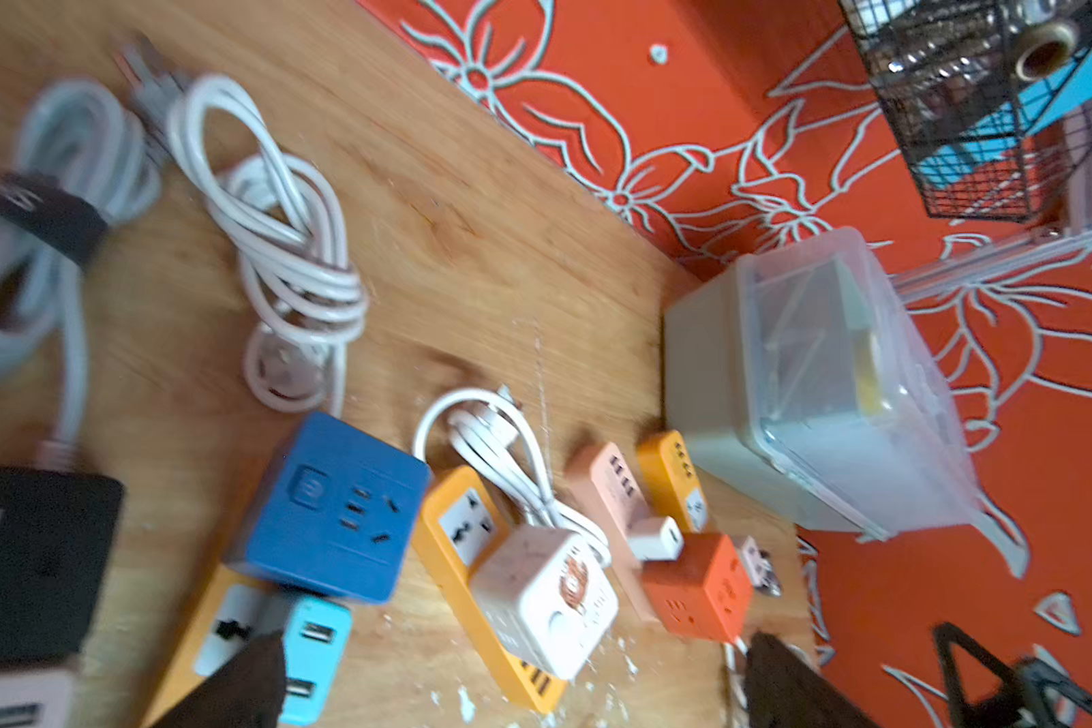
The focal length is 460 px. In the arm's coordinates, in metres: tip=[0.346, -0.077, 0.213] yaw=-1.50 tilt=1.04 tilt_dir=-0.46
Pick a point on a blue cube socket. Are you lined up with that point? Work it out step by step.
Blue cube socket: at (335, 506)
Where the gripper would land if lowered vertically: (307, 622)
Error right in the image ≈ 0.000 m
Error up in the image ≈ 0.040 m
Image right, in the arm's axes = (cos(yaw), sin(yaw)) = (cos(-1.50), sin(-1.50)) = (0.071, -0.997)
Image up, in the arm's axes = (-sin(yaw), cos(yaw)) = (0.997, 0.071)
Move = error right × image right + error up × image up = 0.000 × (0.071, -0.997) + 0.040 × (0.997, 0.071) = (0.040, 0.003) m
Target = tip + move = (0.346, -0.077) + (0.040, 0.003) = (0.386, -0.074) m
Distance to move = √(0.040² + 0.003²) = 0.040 m
Lined up (within 0.02 m)? 0.040 ≥ 0.02, so no
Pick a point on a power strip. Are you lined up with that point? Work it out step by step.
Power strip: at (462, 529)
Where the gripper would land if lowered vertically: (307, 622)
Error right in the image ≈ 0.107 m
Error up in the image ≈ 0.044 m
Image right, in the arm's axes = (cos(yaw), sin(yaw)) = (cos(-1.50), sin(-1.50)) = (0.071, -0.997)
Image up, in the arm's axes = (-sin(yaw), cos(yaw)) = (0.997, 0.071)
Move = error right × image right + error up × image up = 0.107 × (0.071, -0.997) + 0.044 × (0.997, 0.071) = (0.051, -0.104) m
Target = tip + move = (0.346, -0.077) + (0.051, -0.104) = (0.397, -0.181) m
Distance to move = √(0.051² + (-0.104)²) = 0.116 m
Lined up (within 0.02 m)? 0.116 ≥ 0.02, so no
